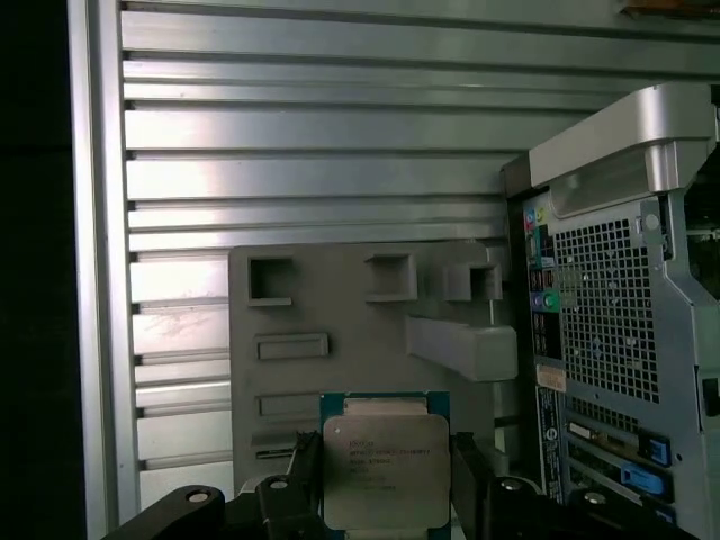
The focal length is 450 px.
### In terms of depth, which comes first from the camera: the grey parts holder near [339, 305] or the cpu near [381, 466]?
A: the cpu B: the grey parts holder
A

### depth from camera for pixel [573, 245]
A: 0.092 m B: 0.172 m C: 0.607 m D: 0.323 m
D

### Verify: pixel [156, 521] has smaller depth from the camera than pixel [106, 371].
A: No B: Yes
B

